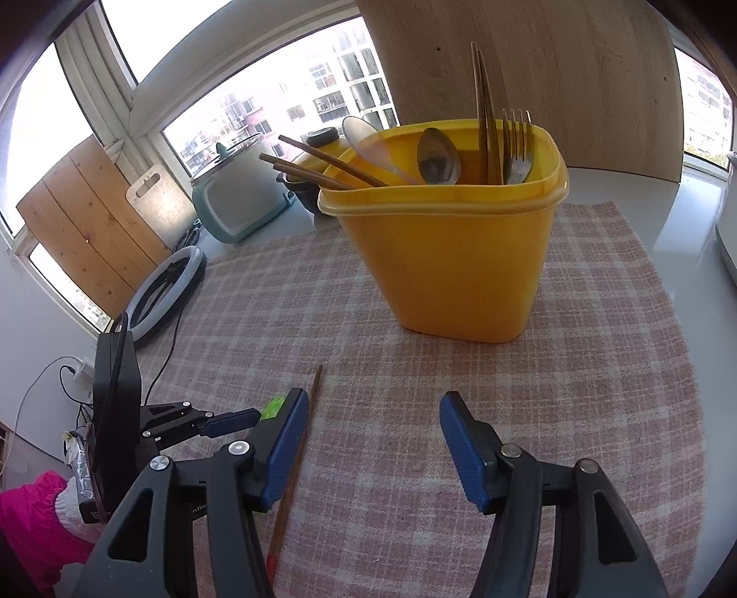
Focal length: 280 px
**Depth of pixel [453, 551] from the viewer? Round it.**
13 centimeters

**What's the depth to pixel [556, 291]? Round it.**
22 centimeters

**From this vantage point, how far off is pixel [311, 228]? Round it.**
41 centimeters

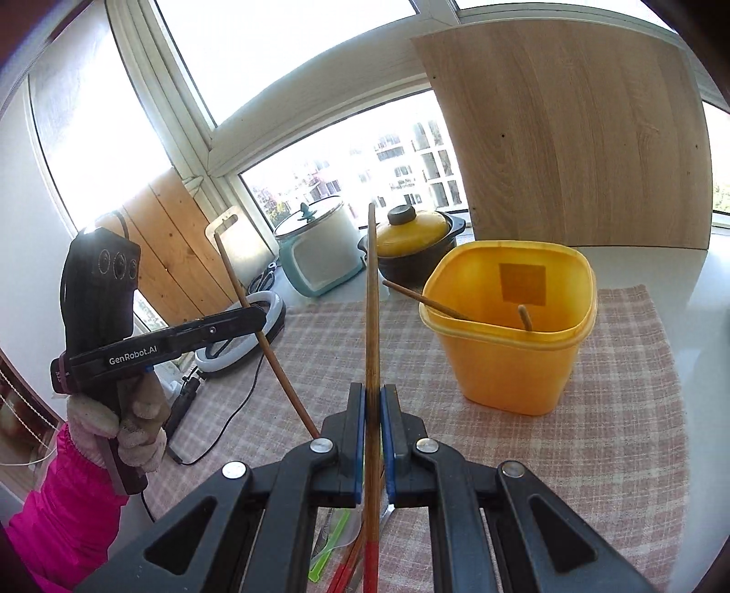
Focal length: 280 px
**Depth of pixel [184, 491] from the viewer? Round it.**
33 centimeters

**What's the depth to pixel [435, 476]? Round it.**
7 centimeters

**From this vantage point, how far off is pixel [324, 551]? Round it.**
21 centimeters

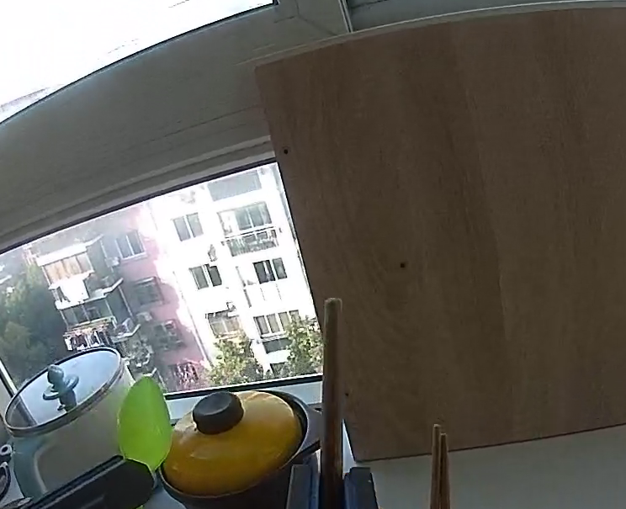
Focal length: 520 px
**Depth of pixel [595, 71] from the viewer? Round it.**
38 centimeters

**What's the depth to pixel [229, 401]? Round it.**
48 centimeters

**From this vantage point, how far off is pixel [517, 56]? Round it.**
40 centimeters

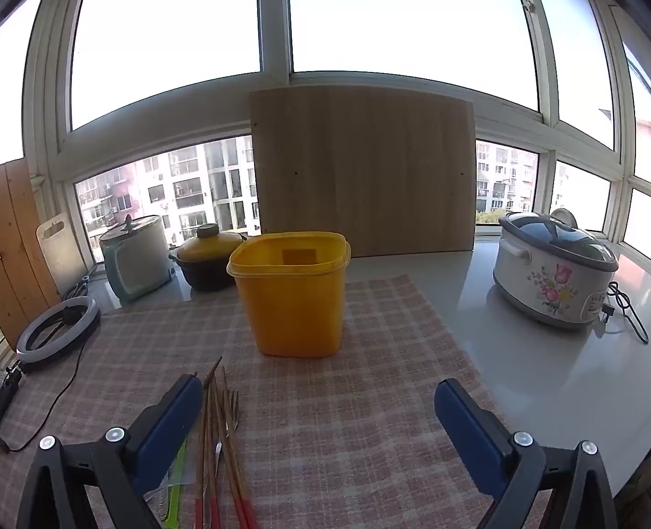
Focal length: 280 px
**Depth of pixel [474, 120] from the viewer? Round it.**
62 centimeters

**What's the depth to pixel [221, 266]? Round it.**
52 centimeters

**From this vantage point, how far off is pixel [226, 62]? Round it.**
52 centimeters

